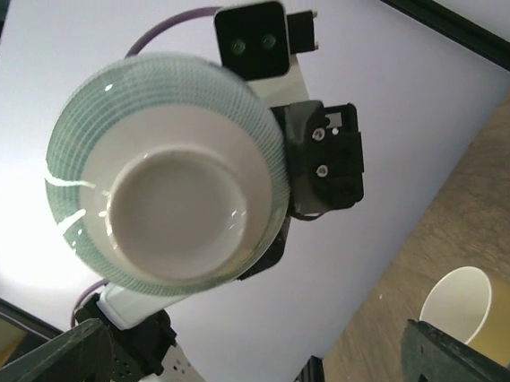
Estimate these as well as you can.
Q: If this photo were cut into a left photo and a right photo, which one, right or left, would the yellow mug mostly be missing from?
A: Left.
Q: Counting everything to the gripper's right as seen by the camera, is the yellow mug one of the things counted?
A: Yes.
